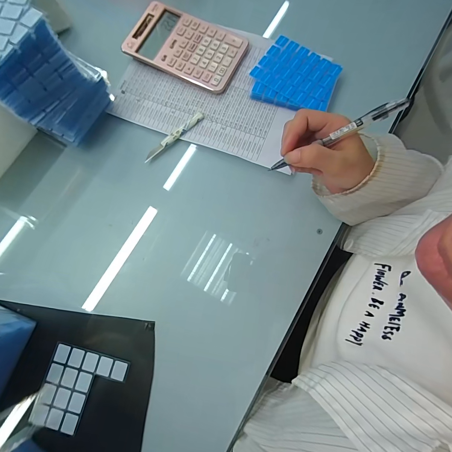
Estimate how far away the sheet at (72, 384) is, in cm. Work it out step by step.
Opposite edges: (95, 352), (62, 433)
Physical size across the view ≈ 10.5 cm
Size in the image = √((95 − 62)² + (433 − 352)²) = 87 px
Focal length ≈ 260 px
Distance = focal length × physical size ÷ size in the image = 260 × 10.5 ÷ 87 = 31.4 cm
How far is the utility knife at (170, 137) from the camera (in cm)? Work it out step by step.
Opposite edges: (145, 159), (204, 115)
Physical size across the view ≈ 10.9 cm
Size in the image = √((204 − 145)² + (159 − 115)²) = 74 px
Distance = focal length × physical size ÷ size in the image = 260 × 10.9 ÷ 74 = 38.3 cm
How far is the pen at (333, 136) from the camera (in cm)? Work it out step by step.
Opposite edges: (270, 169), (408, 99)
Physical size across the view ≈ 15.7 cm
Size in the image = √((408 − 270)² + (169 − 99)²) = 155 px
Distance = focal length × physical size ÷ size in the image = 260 × 15.7 ÷ 155 = 26.3 cm
